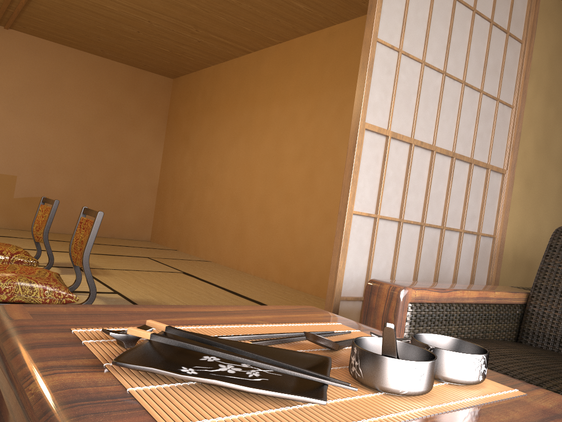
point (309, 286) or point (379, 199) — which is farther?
point (309, 286)

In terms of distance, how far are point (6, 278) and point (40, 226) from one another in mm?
1423

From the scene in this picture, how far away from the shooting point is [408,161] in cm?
180

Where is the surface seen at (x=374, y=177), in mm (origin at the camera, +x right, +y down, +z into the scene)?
(619, -286, 3236)

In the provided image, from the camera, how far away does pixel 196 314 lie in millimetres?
684

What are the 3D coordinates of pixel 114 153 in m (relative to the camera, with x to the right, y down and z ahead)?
(-2.40, -0.96, 7.00)

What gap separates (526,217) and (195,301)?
2092mm

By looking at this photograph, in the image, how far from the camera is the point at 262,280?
4866 mm

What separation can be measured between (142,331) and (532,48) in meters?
2.31

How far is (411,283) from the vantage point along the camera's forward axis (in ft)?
4.27

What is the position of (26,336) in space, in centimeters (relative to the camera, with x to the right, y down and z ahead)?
(-25, 11, 48)

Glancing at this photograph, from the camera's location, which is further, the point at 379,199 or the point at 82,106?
the point at 82,106

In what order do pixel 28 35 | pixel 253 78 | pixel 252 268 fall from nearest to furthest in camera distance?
1. pixel 252 268
2. pixel 253 78
3. pixel 28 35

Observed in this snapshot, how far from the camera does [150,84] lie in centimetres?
722

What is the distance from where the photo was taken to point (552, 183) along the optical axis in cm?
258

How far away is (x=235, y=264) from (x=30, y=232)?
2.87 meters

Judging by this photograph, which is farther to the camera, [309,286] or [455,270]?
[309,286]

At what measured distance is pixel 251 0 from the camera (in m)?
4.28

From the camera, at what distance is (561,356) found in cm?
125

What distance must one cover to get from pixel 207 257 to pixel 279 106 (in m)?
2.06

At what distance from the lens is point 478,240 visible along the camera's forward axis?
2.12 meters

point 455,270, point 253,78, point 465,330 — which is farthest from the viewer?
point 253,78

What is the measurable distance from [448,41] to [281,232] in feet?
10.3
